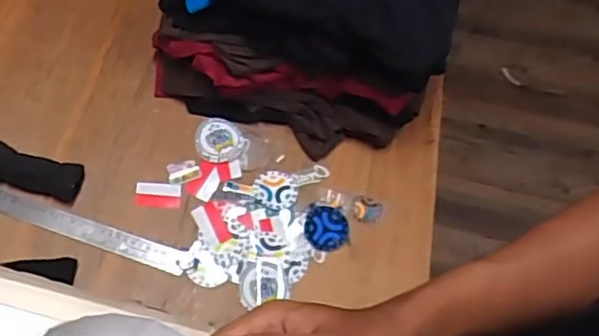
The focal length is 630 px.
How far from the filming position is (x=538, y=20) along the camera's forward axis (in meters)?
2.067

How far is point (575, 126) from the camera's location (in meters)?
1.924

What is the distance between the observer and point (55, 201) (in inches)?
29.69

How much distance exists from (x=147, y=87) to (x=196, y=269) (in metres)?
0.265

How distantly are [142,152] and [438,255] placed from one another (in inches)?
39.20

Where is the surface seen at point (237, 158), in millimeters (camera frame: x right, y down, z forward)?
(-82, -13, 816)

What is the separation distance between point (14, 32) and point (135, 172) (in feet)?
0.969

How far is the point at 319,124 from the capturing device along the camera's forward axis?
83.4cm

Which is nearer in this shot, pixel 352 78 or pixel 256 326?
pixel 256 326

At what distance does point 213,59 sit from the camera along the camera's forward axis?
2.567ft

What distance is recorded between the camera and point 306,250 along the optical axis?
0.780 m

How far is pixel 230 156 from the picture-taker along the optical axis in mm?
814

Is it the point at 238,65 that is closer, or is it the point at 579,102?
the point at 238,65

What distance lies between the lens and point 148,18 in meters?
0.884

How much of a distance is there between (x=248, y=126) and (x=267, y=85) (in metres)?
0.062

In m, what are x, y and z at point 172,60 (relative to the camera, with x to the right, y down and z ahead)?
(-0.163, -0.138, 0.793)

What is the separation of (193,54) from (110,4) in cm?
20.5

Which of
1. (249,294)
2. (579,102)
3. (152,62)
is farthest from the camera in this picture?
(579,102)

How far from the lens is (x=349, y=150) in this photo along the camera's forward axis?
84.8cm

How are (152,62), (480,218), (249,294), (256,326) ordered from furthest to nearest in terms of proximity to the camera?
(480,218), (152,62), (249,294), (256,326)

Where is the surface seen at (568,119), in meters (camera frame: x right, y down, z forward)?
(0.762, -0.142, 1.925)

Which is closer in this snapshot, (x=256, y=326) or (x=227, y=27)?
(x=256, y=326)

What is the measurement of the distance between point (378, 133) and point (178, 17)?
0.974ft
